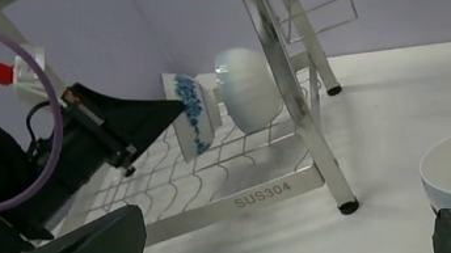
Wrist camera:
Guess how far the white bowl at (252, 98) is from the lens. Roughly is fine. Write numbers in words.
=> six hundred fifty-nine millimetres
